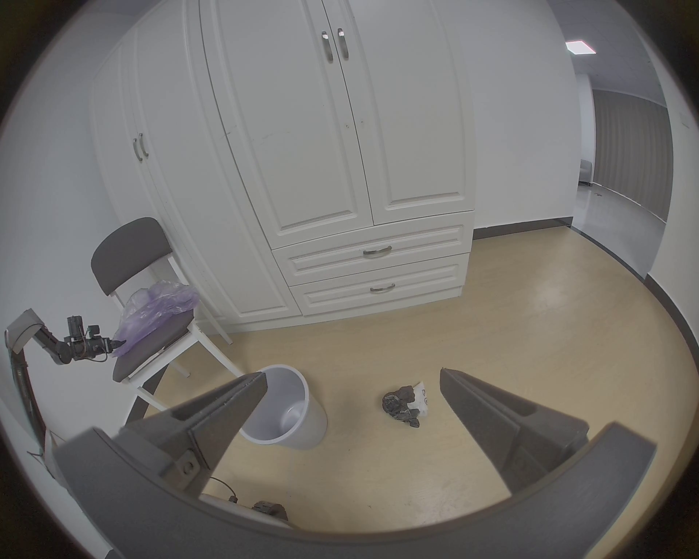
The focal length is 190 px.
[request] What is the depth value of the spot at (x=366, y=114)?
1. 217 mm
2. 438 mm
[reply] 2
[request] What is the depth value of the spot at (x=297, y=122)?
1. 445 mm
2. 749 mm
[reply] 1
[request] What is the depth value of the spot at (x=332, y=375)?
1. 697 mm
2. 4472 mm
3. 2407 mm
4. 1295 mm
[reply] 1
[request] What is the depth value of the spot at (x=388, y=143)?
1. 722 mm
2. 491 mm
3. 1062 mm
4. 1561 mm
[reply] 2
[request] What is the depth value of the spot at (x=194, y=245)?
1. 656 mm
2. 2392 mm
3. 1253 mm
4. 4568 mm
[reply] 1
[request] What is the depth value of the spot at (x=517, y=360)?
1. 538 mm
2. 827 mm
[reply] 1
